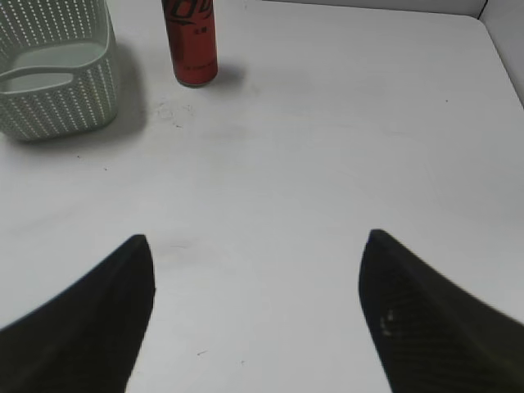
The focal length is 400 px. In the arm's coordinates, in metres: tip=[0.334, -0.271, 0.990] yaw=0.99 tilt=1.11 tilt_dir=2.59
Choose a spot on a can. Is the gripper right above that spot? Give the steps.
Can: at (191, 41)
Where the gripper would land: below the picture
Error right in the picture ≈ -0.084 m
Error up in the picture ≈ 0.384 m
Picture right, in the arm's axes = (cos(yaw), sin(yaw)) = (cos(0.99), sin(0.99)) = (0.549, 0.836)
Picture up, in the arm's axes = (-sin(yaw), cos(yaw)) = (-0.836, 0.549)
Move = error right × picture right + error up × picture up = -0.084 × (0.549, 0.836) + 0.384 × (-0.836, 0.549) = (-0.367, 0.141) m
New position = tip + move = (0.334, -0.271) + (-0.367, 0.141) = (-0.033, -0.130) m
Length of the move = √((-0.367)² + 0.141²) = 0.393 m
Lined up (within 0.02 m)? 0.393 ≥ 0.02, so no
